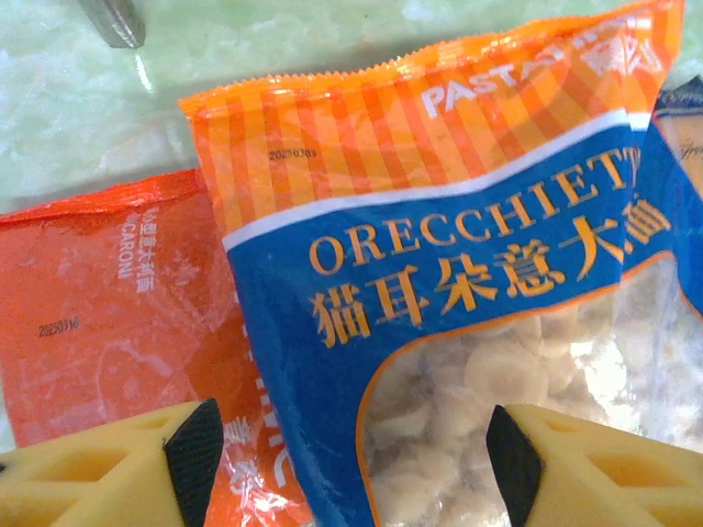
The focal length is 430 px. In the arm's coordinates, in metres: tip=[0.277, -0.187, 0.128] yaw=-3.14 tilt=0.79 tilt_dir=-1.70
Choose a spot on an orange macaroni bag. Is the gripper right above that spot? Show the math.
Orange macaroni bag: pixel (123, 323)
Where the gripper would land: (343, 394)
Gap right in the image ~ -0.074 m
Gap up in the image ~ 0.021 m
Image right, in the arm's axes = (cos(yaw), sin(yaw)) = (cos(-3.14), sin(-3.14)) = (-1.000, -0.002)
Image up, in the arm's axes = (-sin(yaw), cos(yaw)) = (0.002, -1.000)
Move = gap right * image right + gap up * image up = -0.074 * (-1.000, -0.002) + 0.021 * (0.002, -1.000) = (0.074, -0.021) m
Target = tip + move = (0.277, -0.187) + (0.074, -0.021) = (0.351, -0.208) m
Distance to move = sqrt(0.074**2 + (-0.021)**2) = 0.077 m
Lined up (within 0.02 m)? 0.077 >= 0.02, so no
